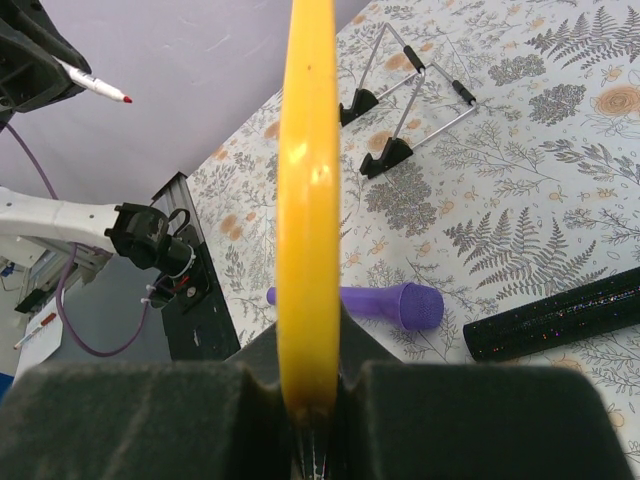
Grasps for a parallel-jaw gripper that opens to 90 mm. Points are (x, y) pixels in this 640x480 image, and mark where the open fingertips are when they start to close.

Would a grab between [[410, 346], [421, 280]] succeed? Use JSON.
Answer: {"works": true}

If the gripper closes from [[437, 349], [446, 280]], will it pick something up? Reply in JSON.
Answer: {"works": false, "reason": "slips"}

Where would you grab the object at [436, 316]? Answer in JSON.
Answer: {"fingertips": [[384, 348], [397, 274]]}

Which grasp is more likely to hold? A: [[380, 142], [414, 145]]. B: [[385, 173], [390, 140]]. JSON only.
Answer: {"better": "B", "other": "slips"}

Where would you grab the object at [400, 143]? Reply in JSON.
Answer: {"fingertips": [[383, 144], [396, 165]]}

